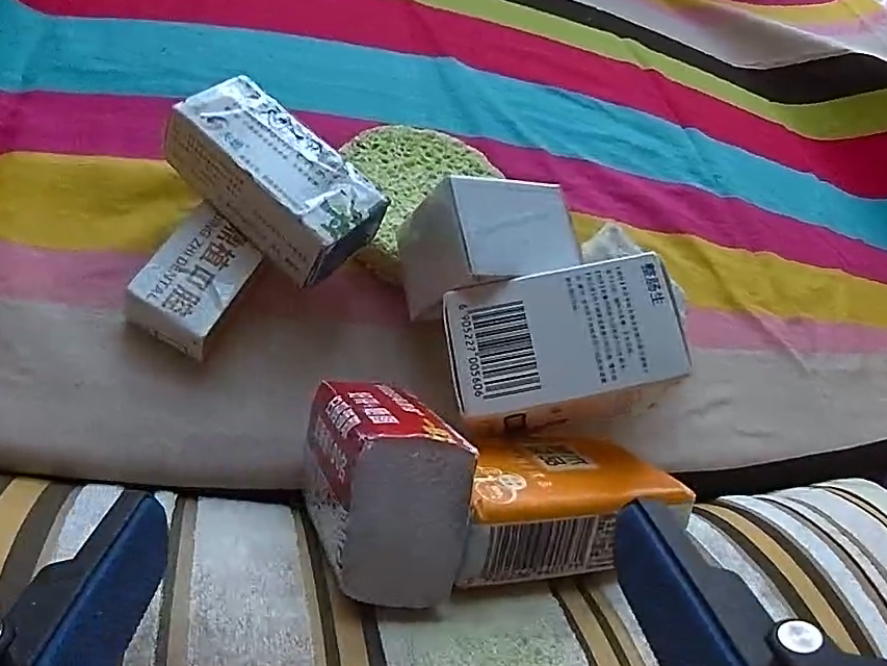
(1) How long is the small white box at (x=477, y=230) in actual size? Report lengths in cm. Number only.
Solution: 5.6
(2) Compare the orange pack with the small white box at (x=477, y=230): which one is closer to the camera?
Solution: orange pack
(3) What distance is the green sponge from the camera at? Report lengths in cm. Number only.
Solution: 25.1
